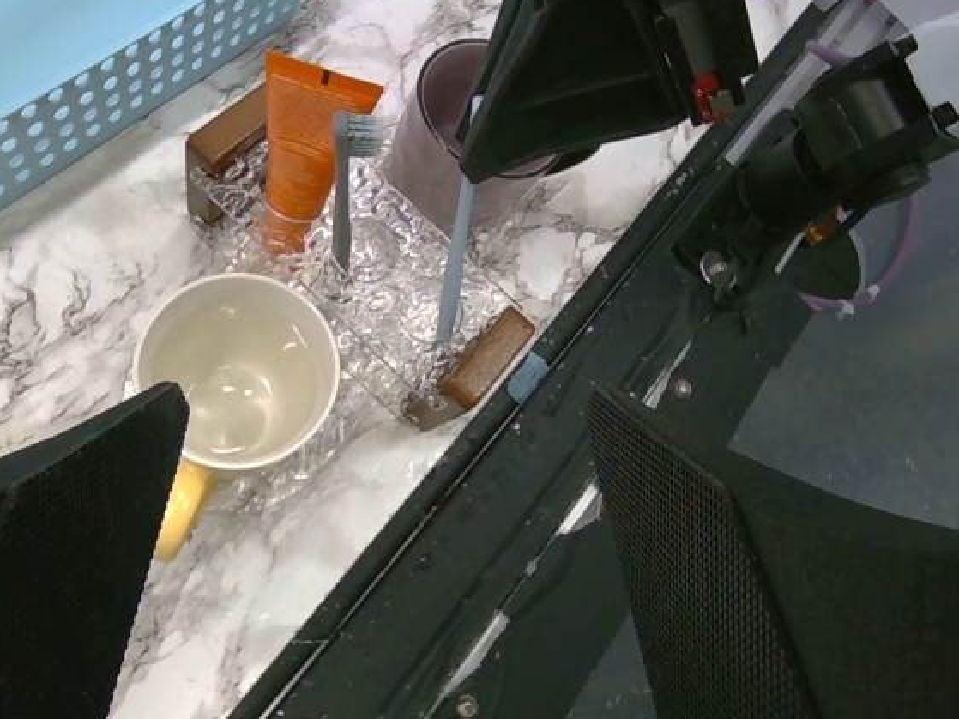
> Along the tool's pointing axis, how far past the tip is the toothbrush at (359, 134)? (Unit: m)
0.108 meters.
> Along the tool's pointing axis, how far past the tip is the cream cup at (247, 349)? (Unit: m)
0.124 meters.
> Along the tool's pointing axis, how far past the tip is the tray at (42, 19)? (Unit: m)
0.314 meters.
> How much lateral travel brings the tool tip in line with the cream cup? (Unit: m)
0.078 meters to the left.
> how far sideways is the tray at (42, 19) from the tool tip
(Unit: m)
0.219 meters to the left.
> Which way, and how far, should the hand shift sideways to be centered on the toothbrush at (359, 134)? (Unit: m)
0.012 meters to the left.
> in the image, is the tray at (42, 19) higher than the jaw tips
Yes.
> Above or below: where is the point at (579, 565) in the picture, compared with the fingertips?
Below.
